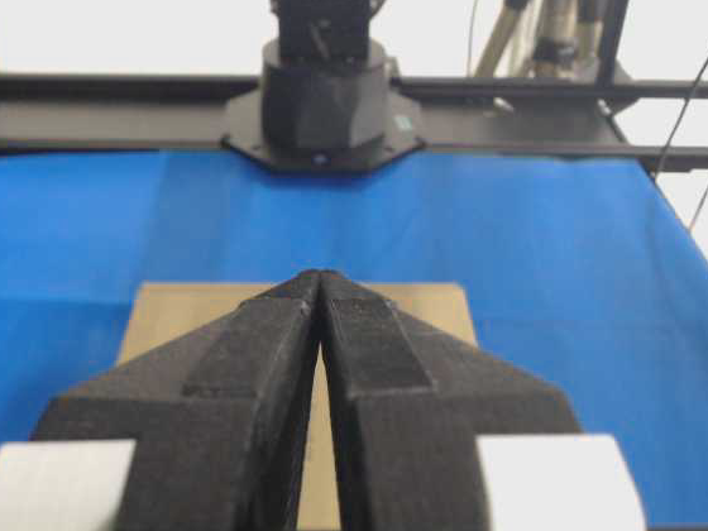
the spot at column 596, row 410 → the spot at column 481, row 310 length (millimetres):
120
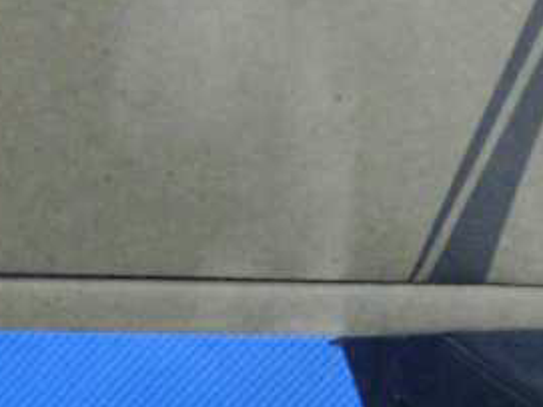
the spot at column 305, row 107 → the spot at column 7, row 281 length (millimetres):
35
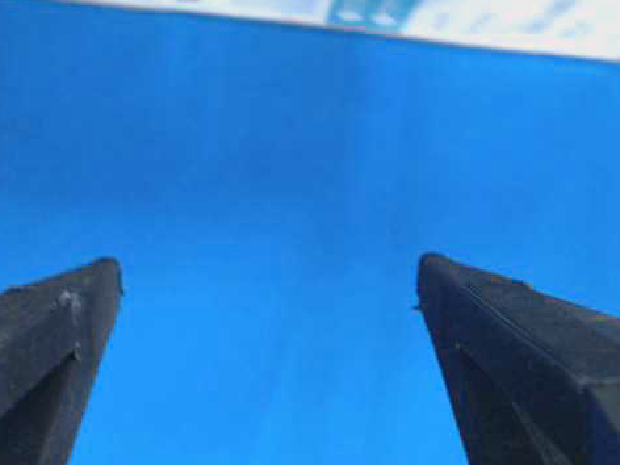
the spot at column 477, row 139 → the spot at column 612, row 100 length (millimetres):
42
